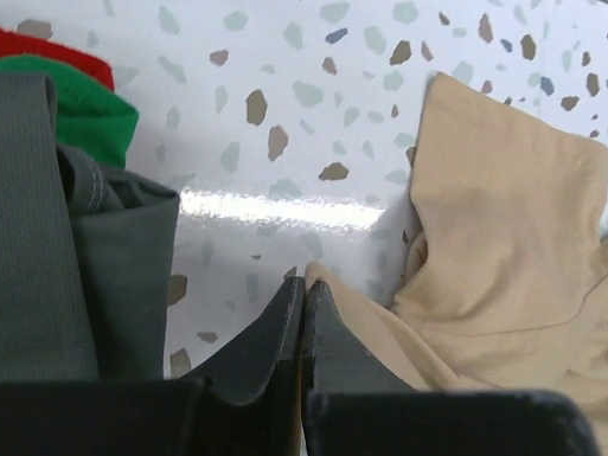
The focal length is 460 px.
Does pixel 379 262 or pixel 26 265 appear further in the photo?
pixel 379 262

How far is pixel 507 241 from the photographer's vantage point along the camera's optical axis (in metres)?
0.315

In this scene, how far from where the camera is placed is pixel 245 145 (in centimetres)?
26.6

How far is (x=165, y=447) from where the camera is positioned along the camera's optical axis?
0.032m

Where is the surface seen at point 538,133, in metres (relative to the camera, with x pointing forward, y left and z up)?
(0.333, -0.176, 0.071)

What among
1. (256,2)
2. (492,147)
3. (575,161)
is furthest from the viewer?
(575,161)

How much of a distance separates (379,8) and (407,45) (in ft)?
0.096

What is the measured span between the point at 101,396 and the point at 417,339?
27.0cm

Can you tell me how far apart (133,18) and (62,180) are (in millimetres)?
143

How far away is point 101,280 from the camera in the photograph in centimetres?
14.9

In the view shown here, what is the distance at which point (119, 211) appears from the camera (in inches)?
5.84

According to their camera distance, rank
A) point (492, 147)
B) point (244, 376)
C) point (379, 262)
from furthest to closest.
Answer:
point (492, 147)
point (379, 262)
point (244, 376)

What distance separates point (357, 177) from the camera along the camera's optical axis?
0.289 metres

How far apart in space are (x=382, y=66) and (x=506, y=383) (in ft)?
0.778

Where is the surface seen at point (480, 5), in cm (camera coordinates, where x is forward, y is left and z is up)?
(31.4, -12.6, 15.8)

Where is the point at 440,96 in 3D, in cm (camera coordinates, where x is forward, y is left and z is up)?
(30.5, -9.3, 8.9)

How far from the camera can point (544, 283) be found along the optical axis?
1.076 ft

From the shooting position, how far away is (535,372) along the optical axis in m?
0.332

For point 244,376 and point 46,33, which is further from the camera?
point 46,33

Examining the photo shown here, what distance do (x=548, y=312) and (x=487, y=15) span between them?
0.220 metres

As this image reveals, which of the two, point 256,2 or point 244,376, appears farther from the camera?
point 256,2

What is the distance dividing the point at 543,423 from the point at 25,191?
13.6cm

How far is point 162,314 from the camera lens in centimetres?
16.6
